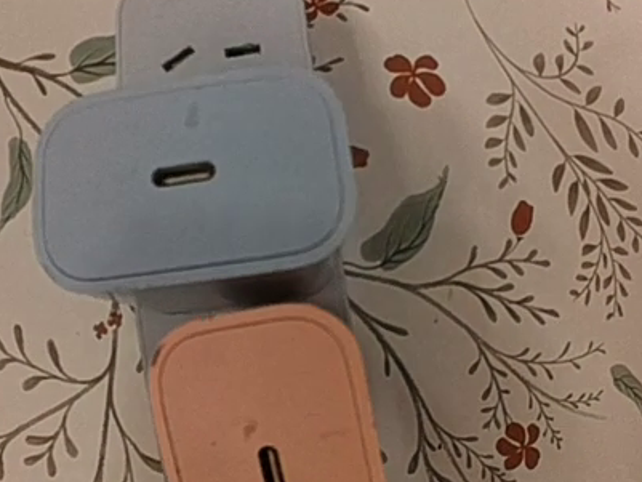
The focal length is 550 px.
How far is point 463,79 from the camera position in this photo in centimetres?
14.5

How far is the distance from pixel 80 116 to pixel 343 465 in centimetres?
5.6

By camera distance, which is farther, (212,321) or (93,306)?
(93,306)

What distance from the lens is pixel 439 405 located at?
0.441 ft

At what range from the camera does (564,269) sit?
14.0 cm

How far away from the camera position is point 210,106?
0.224 ft

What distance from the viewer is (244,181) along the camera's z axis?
0.219ft

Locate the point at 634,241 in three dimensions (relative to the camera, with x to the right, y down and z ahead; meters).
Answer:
(0.092, 0.000, 0.142)

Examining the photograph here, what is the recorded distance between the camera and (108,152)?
67 mm

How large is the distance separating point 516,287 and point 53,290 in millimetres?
123

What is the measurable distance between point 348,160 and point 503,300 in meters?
0.087

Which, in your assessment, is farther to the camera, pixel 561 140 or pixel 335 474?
pixel 561 140

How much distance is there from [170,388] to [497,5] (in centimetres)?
14.1

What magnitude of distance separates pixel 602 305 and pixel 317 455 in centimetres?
11.1

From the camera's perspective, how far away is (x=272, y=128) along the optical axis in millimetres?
68

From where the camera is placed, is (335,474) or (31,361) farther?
(31,361)

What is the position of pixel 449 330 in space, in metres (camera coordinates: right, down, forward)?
(0.033, 0.023, 0.137)

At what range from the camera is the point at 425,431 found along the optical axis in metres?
0.134

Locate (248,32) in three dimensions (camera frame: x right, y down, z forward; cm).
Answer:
(-1.6, -4.5, 11.2)

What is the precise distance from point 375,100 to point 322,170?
8.2 cm

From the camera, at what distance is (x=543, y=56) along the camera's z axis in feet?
0.482
